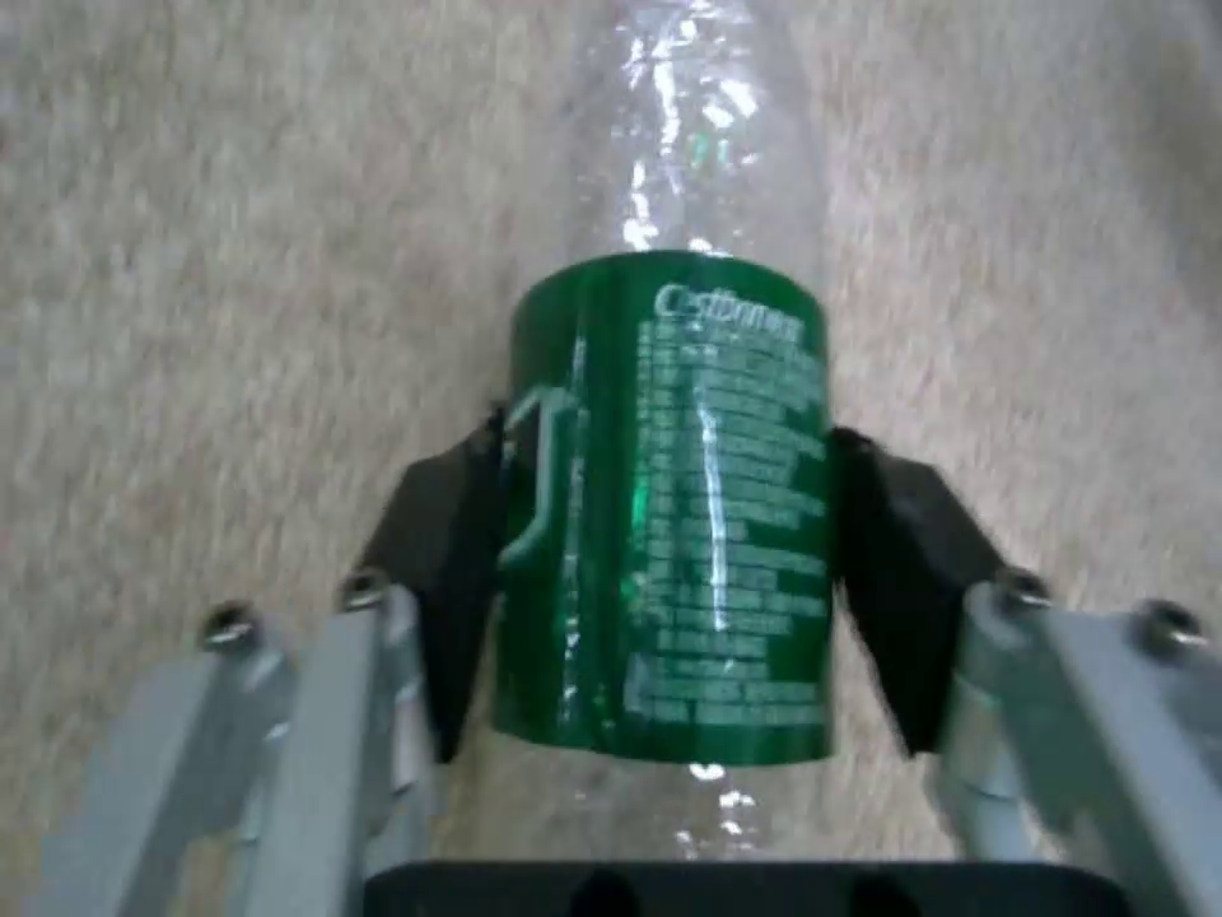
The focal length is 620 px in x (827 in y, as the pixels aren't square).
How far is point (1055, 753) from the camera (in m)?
0.07
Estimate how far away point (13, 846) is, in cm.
9.1
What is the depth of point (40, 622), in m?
0.10
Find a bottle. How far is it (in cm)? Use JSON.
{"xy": [663, 704], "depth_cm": 8.6}
